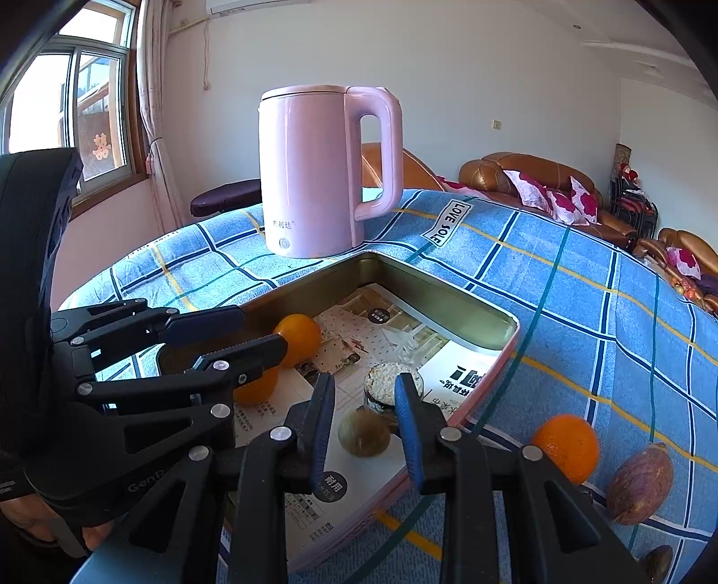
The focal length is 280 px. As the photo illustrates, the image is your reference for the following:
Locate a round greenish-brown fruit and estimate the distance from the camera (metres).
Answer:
(364,432), 0.129 metres

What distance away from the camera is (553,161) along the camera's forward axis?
205.3 centimetres

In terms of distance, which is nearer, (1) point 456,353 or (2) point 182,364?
(2) point 182,364

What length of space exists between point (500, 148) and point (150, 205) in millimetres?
3040

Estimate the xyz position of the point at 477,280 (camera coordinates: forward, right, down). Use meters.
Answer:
(0.284, 0.127, -0.032)

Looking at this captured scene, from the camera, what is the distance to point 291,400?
0.170 meters

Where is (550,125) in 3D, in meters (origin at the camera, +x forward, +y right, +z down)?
(1.956, 2.046, -1.997)

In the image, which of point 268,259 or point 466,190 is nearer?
point 268,259

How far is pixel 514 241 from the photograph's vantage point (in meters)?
0.306

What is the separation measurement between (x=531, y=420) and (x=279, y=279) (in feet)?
0.846

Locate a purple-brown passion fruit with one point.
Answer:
(640, 483)

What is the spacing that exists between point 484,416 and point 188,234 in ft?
1.396

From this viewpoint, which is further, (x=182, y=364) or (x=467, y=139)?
(x=467, y=139)

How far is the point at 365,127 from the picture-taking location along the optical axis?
1856 mm

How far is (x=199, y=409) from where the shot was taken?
0.256 feet

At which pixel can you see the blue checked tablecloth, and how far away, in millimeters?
[584, 292], 238 millimeters

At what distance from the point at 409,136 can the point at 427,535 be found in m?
2.437

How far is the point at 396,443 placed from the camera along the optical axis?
0.476 ft

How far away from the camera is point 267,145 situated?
27.8cm

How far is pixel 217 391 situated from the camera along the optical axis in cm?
9.3
